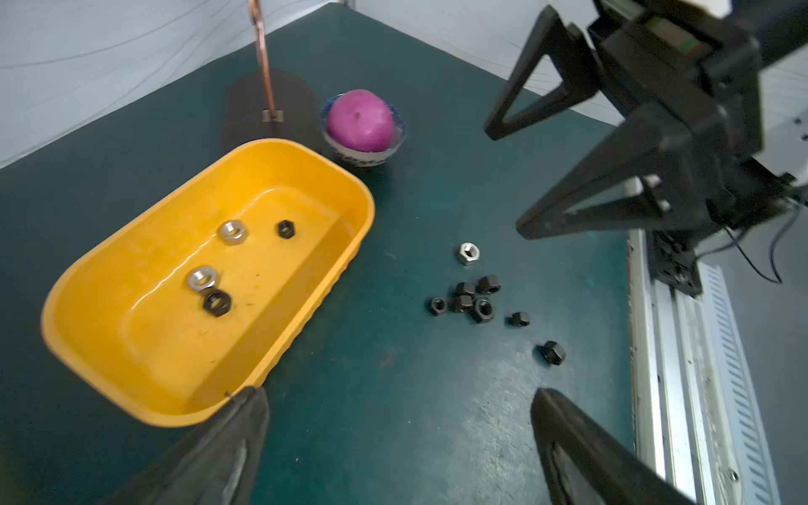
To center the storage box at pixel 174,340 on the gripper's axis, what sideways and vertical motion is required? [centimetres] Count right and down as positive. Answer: (-19.9, 9.6)
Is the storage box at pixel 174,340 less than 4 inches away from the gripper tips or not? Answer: no
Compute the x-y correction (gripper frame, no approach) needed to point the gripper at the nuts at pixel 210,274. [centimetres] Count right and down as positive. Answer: (-18.6, 6.2)
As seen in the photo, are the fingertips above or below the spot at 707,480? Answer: above
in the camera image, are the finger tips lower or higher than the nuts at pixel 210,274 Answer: lower
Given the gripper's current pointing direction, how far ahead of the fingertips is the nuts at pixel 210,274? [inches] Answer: 6.9
